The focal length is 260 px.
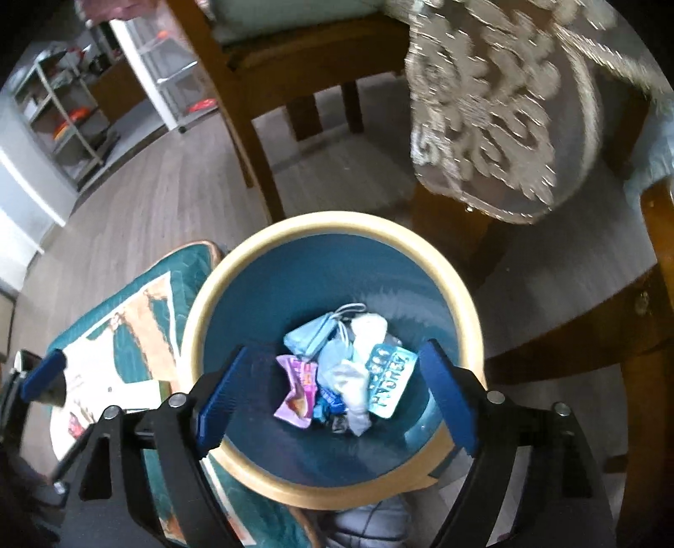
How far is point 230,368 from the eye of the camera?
0.091 m

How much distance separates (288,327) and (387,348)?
14.5 cm

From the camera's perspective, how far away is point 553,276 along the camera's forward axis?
0.441 meters

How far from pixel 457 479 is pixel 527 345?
1.034 feet

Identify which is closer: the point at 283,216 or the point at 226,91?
the point at 226,91

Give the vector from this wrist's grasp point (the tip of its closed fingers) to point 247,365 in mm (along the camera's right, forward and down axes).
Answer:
(-41, -24, 2)

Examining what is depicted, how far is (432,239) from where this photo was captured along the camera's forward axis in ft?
0.899

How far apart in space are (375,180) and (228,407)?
63.5cm

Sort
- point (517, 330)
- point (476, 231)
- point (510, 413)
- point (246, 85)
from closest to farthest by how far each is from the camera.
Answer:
point (510, 413) < point (476, 231) < point (246, 85) < point (517, 330)

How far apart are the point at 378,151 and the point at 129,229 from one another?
0.928 metres

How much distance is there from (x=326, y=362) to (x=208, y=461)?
208mm

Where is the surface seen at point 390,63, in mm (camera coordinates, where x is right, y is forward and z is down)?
(70, 251, -284)

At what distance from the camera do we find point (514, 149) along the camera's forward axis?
11.1 cm

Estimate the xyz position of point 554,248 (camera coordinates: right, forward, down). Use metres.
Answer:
(0.529, 0.468, -0.073)

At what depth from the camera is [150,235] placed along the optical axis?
0.690m

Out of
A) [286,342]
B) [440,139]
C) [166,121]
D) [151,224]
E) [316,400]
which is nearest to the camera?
[440,139]

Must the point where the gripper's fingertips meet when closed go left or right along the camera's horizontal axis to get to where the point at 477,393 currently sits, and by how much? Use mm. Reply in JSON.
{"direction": "right", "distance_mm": 47}

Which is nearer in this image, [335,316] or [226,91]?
[226,91]

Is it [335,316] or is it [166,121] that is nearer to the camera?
[335,316]

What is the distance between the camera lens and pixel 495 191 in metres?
0.147

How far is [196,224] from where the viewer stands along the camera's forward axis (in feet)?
2.170

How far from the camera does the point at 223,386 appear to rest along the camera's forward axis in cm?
8.2

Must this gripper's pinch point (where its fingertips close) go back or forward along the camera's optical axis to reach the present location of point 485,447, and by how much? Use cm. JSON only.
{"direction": "back", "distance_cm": 7.8}

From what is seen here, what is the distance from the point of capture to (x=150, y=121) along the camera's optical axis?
4.523 feet

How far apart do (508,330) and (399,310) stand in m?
0.273

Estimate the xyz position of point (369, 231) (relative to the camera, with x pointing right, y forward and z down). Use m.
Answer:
(0.029, 0.236, -0.044)

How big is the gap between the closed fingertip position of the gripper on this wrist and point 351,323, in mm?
266
